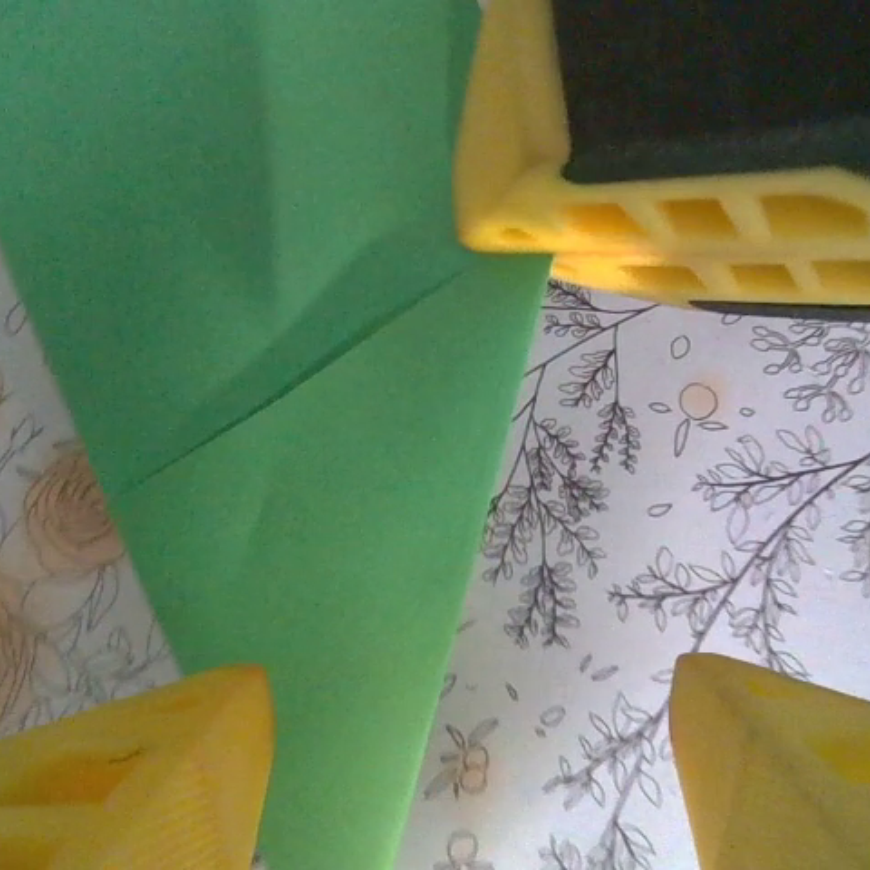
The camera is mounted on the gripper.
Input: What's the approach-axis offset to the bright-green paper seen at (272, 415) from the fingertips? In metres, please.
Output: Estimated 0.039 m.
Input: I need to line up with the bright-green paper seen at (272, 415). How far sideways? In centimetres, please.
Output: Something like 3.3 cm to the left.
